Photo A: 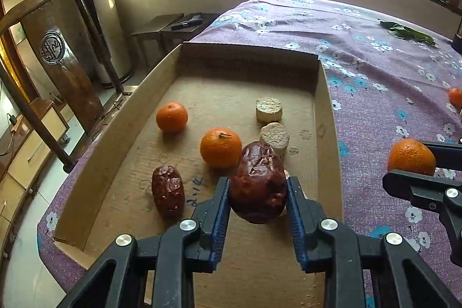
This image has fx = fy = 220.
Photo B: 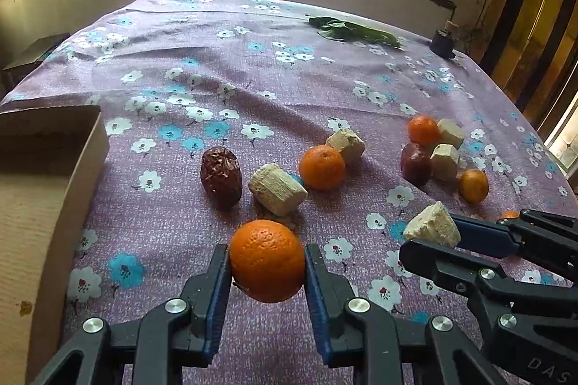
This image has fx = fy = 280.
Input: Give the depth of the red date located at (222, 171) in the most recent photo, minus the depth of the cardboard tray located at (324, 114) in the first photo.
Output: -1.7 inches
